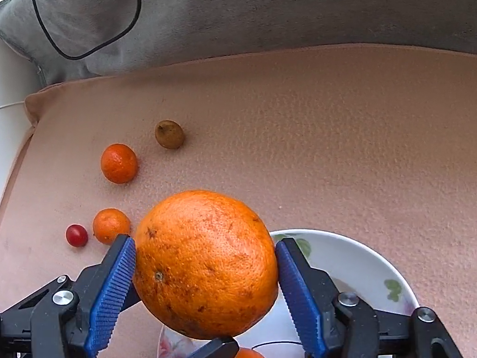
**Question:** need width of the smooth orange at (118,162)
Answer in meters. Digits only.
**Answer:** 0.04

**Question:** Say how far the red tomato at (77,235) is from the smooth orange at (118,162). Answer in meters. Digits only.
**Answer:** 0.10

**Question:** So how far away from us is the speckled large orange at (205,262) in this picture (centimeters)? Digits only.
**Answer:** 10

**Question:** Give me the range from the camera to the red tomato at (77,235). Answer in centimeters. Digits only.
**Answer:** 29

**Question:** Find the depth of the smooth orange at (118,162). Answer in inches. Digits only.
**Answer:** 11

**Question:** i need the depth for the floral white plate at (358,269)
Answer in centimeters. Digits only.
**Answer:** 15

